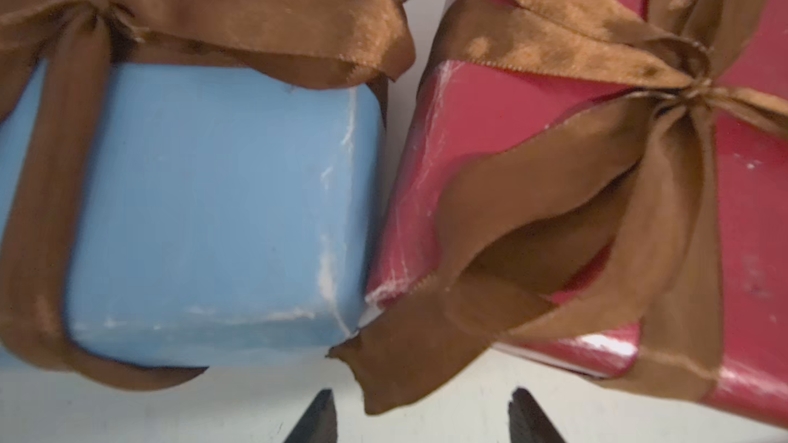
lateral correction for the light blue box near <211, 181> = left
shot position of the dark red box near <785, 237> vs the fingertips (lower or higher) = higher
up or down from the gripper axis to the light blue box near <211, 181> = up
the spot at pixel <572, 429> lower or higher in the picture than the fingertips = lower
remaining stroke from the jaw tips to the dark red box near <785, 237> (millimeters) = 17
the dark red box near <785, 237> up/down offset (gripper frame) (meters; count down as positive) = -0.03
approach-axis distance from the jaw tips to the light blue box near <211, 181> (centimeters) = 2
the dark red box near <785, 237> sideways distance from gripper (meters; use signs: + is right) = +0.10
